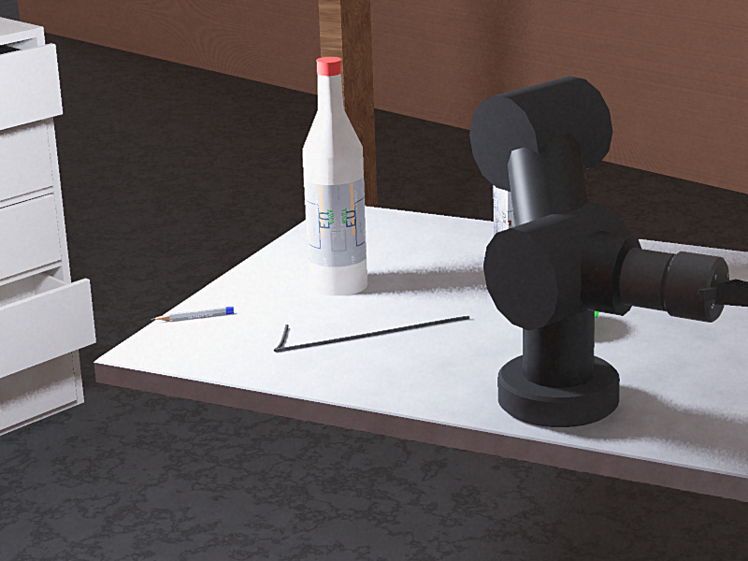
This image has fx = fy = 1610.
> Depth comparison between the bottle near [334, 193] and the spot at pixel [87, 206]: which is farther?
The spot at pixel [87, 206].
> Where along the depth axis is the pencil near [196, 313], counting from the camera?
202 centimeters.
> What distance is the spot at pixel [599, 383] from the camera at?
172 centimeters.
> Would the spot at pixel [72, 263] be farther from the viewpoint than the spot at pixel [82, 81]? (yes/no)
No.
> Estimate the true distance between the pencil near [196, 313] and the bottle near [334, 193].
23 centimeters.
> Find the distance between the spot at pixel [632, 129] and the camera.
457 centimeters.
> What depth does the camera see the spot at pixel [354, 185] at?
203 centimeters.
